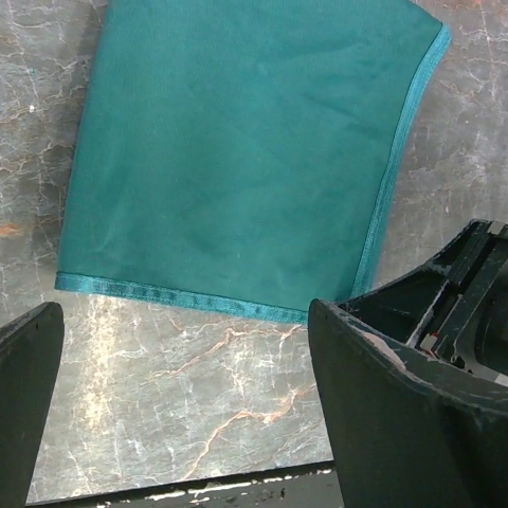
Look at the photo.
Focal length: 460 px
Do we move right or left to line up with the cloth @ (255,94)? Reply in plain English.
Relative to the end effector, the cloth falls on the right.
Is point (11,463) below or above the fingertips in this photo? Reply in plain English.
Point (11,463) appears below the fingertips in the photo.
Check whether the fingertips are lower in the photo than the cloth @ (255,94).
Yes.
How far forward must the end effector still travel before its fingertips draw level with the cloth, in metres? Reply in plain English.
The cloth lies ahead of the gripper tips, along the gripper axis, by 0.183 metres.
